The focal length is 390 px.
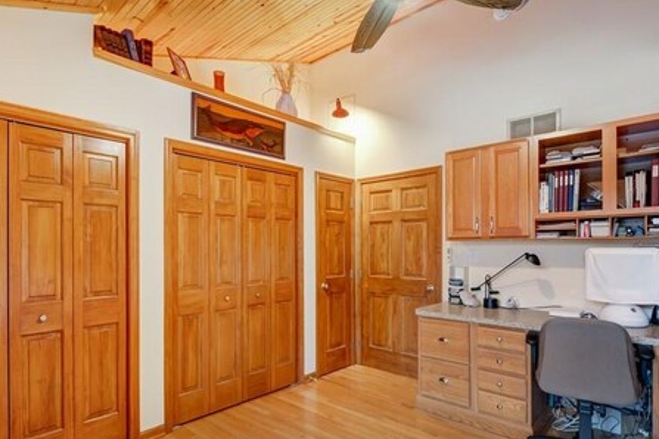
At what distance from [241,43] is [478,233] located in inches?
114

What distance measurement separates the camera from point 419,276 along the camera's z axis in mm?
3908

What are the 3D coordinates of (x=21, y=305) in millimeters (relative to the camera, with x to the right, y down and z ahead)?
(-1735, 492, 2206)

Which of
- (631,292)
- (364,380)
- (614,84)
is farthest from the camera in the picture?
(364,380)

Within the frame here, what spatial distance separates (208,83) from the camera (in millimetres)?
4306

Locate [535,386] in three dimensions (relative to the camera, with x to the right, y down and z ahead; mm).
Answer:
(1393, 1133, 2563)

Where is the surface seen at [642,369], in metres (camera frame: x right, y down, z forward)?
(1.82, 0.88, 2.22)

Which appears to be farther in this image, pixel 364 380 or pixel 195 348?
pixel 364 380

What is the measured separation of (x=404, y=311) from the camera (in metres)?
4.00

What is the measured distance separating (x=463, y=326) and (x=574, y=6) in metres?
2.57

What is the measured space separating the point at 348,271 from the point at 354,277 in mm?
119

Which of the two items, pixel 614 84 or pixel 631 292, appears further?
pixel 614 84

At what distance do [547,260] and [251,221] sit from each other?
247cm

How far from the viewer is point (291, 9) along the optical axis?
3570 mm

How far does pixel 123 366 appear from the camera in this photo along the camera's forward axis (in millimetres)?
2588

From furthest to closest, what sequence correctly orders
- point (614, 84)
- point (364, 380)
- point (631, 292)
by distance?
point (364, 380), point (614, 84), point (631, 292)

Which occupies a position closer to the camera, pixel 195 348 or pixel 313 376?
pixel 195 348

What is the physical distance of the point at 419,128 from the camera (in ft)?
13.2

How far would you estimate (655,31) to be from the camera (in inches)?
108

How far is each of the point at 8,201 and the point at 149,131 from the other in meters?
0.96

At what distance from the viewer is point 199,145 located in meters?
3.12

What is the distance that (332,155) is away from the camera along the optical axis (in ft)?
14.0

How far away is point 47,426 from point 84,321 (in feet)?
2.05
